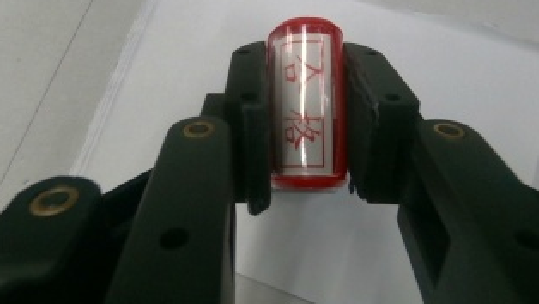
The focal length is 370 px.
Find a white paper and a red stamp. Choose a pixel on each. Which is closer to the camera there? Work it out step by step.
White paper: pixel (445, 86), depth ~ 13.5 cm
Red stamp: pixel (306, 107), depth ~ 10.1 cm
Depths: 10.1 < 13.5
Closer: red stamp
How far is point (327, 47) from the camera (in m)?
0.105
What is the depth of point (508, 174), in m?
0.066
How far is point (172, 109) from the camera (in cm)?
13.4
